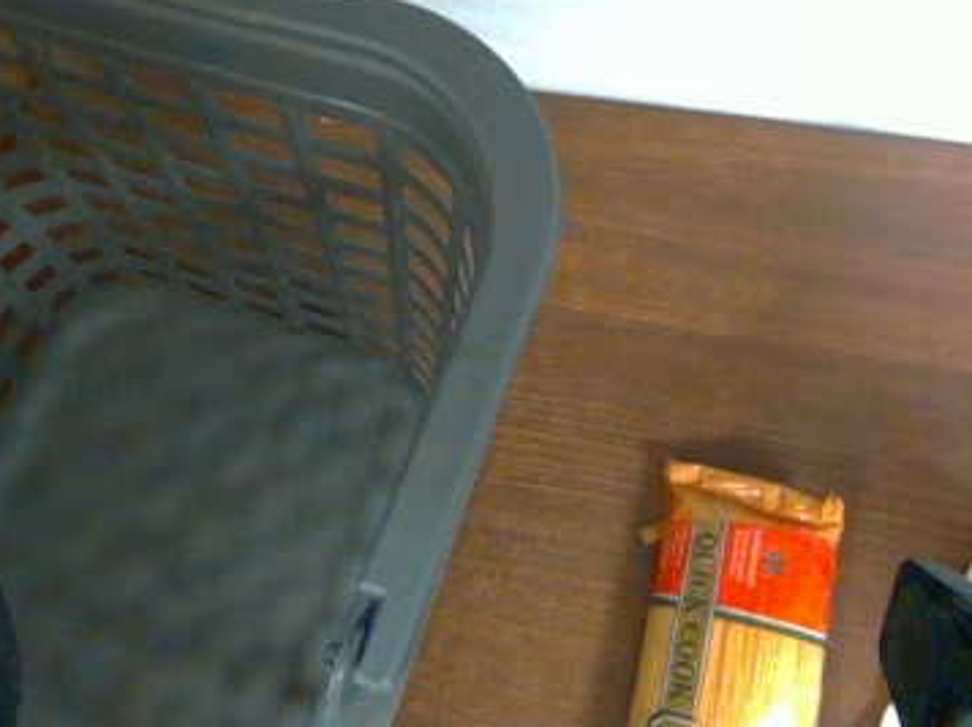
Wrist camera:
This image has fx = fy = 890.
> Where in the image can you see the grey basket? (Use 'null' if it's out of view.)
480,170
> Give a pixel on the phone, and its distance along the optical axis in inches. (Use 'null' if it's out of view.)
null
